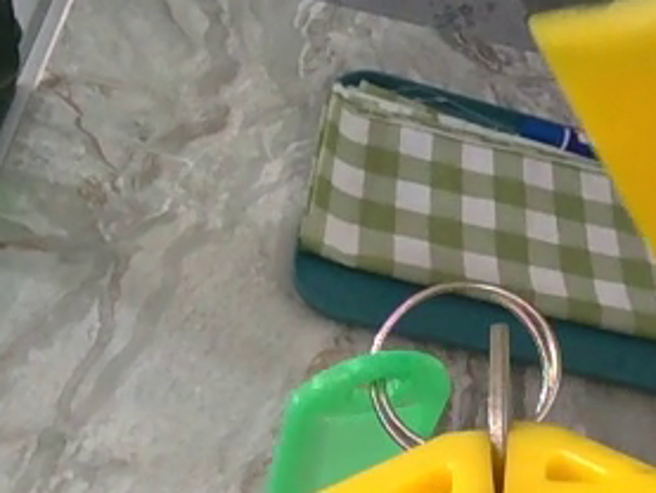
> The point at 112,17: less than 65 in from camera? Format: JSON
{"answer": true}
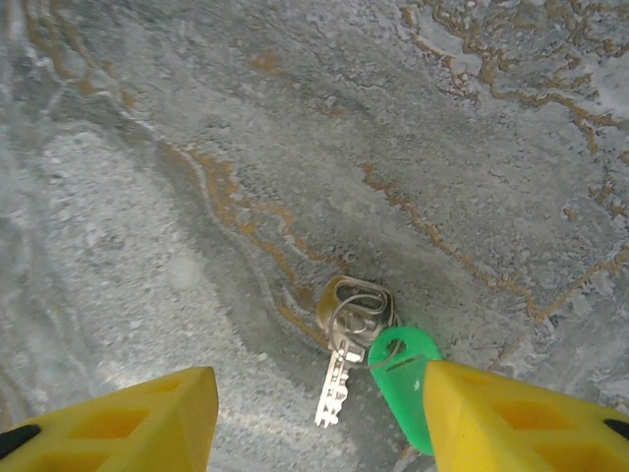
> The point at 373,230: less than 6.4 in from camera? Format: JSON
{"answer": true}
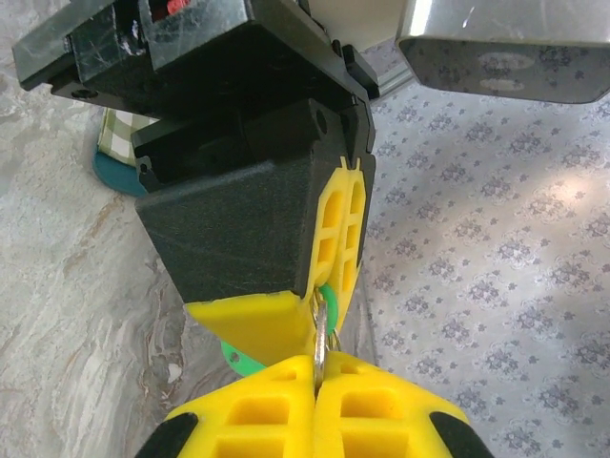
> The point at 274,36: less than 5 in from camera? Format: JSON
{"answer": true}
